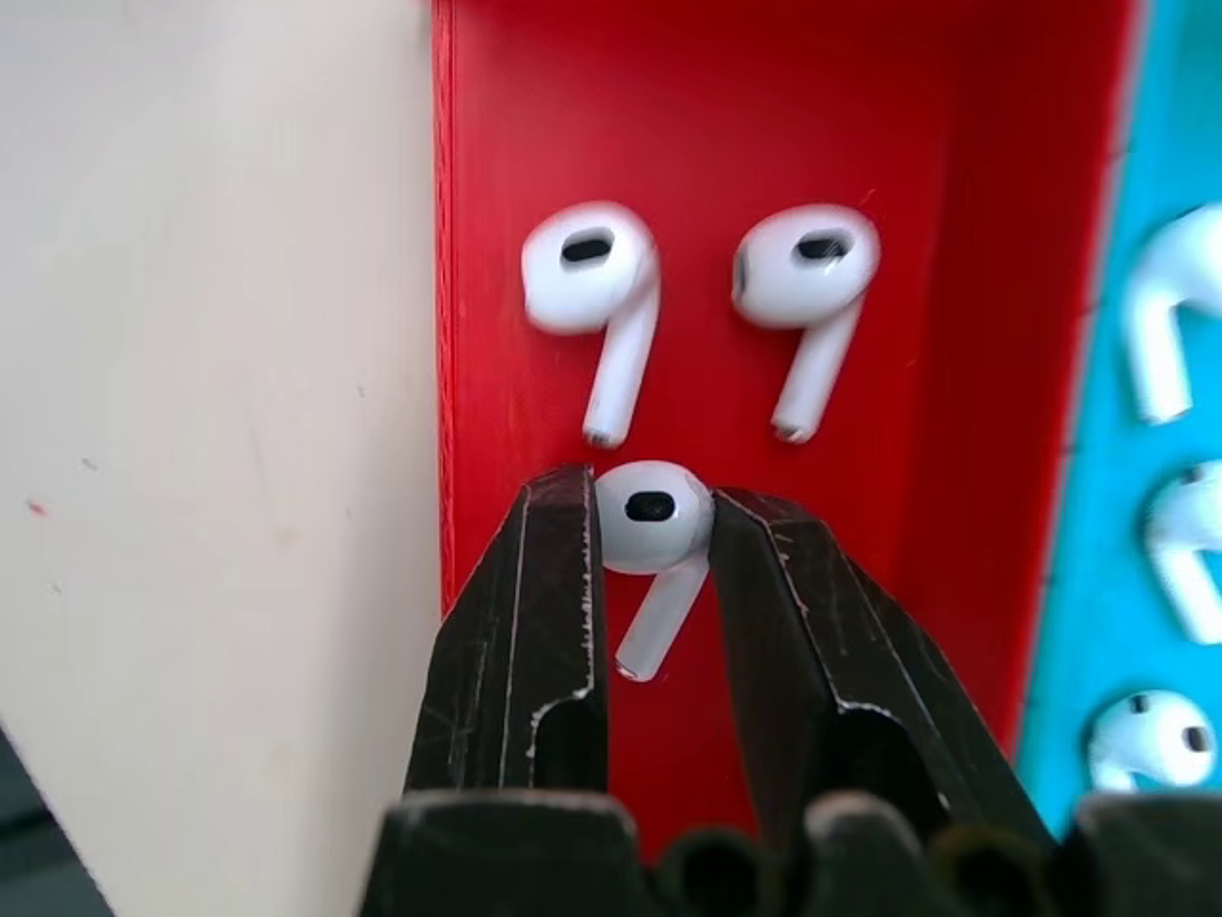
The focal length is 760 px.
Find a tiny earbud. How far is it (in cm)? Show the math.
Position in the image: (592, 277)
Opposite edges: (584, 206), (608, 447)
Apparent span = sqrt((608 - 584)^2 + (447 - 206)^2) = 242 px
True span ≈ 3.0 cm
Distance = focal length * true span / apparent span = 760 * 3.0 / 242 = 9.4 cm
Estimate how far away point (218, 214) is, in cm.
9.8
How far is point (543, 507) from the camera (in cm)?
8.3
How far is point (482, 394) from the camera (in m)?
0.10
